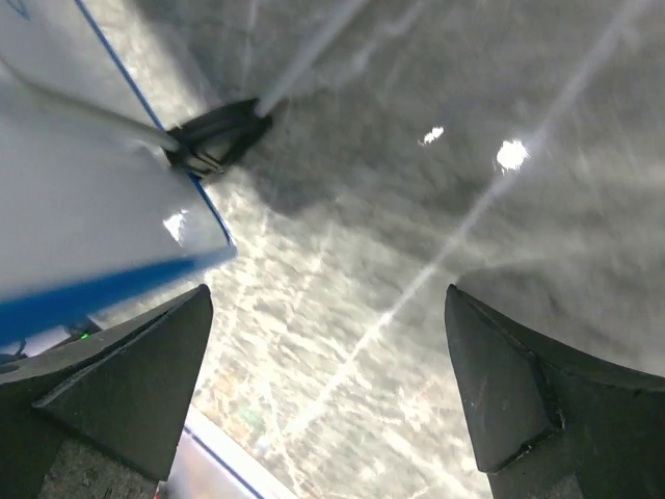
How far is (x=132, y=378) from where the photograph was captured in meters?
0.092

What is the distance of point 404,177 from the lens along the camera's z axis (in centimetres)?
14.0

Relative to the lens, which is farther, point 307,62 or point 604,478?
point 307,62

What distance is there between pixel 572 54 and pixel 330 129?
8.0 centimetres

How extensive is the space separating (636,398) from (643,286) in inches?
2.74

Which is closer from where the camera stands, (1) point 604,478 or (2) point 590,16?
(1) point 604,478

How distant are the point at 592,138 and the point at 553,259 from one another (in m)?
0.037

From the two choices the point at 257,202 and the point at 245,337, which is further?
the point at 245,337

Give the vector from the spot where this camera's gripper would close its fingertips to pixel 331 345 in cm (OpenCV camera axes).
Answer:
(0.1, 3.3, 6.5)

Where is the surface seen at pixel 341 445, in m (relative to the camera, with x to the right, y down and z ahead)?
(0.000, 0.126, 0.259)

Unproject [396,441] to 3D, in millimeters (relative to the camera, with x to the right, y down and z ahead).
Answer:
(30, 104, 218)

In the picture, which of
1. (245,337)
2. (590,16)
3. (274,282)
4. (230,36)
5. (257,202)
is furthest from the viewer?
(245,337)

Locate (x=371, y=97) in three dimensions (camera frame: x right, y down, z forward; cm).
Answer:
(1.0, -4.9, 13.4)

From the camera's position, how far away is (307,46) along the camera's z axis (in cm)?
14.0

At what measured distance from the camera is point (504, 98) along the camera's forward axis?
10.9cm

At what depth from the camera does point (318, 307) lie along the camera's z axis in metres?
0.206

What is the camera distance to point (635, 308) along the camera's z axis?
113 millimetres

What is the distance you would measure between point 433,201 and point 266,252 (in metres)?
0.103

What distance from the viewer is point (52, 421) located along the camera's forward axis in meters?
0.067

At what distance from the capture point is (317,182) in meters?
0.167

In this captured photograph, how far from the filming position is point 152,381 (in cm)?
10.2

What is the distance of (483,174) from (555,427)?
0.241 ft

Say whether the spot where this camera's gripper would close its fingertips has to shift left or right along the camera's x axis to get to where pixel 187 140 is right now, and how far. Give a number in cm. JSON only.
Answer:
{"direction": "left", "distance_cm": 5.2}

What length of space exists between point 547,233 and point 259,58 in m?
0.120

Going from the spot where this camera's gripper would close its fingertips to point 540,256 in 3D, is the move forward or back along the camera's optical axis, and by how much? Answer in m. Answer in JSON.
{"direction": "back", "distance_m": 0.026}

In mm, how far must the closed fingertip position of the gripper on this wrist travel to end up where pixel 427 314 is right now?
43

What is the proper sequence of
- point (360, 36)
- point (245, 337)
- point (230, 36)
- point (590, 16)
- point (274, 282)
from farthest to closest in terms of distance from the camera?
1. point (245, 337)
2. point (274, 282)
3. point (230, 36)
4. point (360, 36)
5. point (590, 16)
